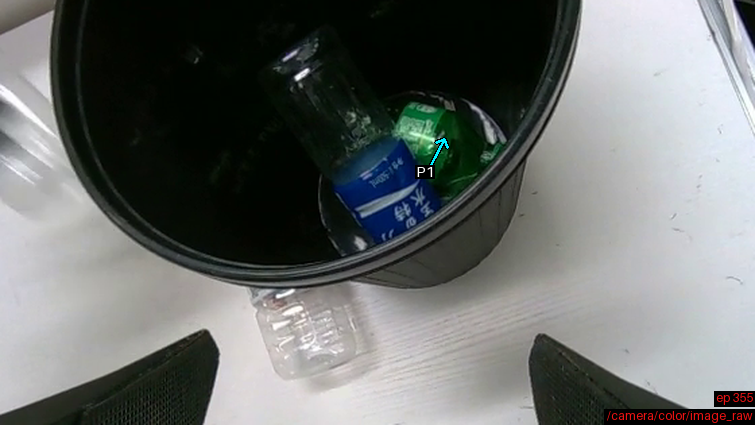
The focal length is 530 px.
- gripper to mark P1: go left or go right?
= right
